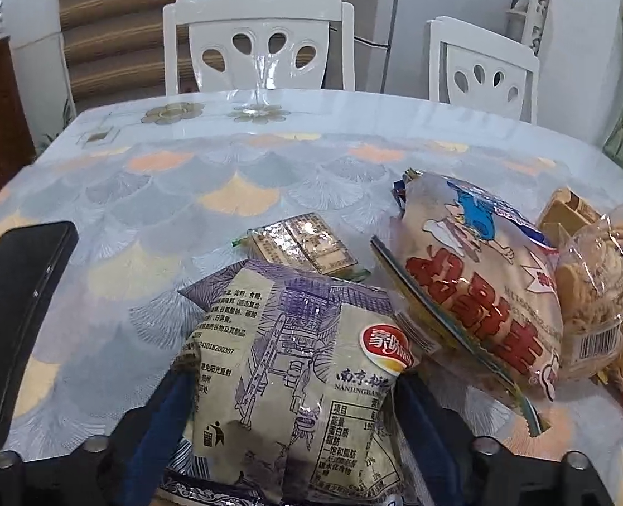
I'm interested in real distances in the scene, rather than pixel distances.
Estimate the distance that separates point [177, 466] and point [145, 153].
Roughly 256 mm in a straight line.

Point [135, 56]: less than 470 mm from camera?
No

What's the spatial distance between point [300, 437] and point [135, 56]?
Roughly 1601 mm.

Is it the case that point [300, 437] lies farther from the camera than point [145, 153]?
No

